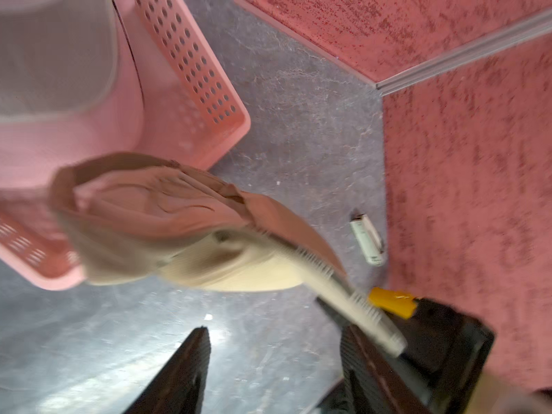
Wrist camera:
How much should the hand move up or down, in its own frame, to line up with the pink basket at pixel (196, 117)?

It's 0.043 metres up in the gripper's frame.

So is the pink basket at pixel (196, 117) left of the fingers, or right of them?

Hmm, left.

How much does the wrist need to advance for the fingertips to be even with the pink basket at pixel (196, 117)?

0.289 metres or so.

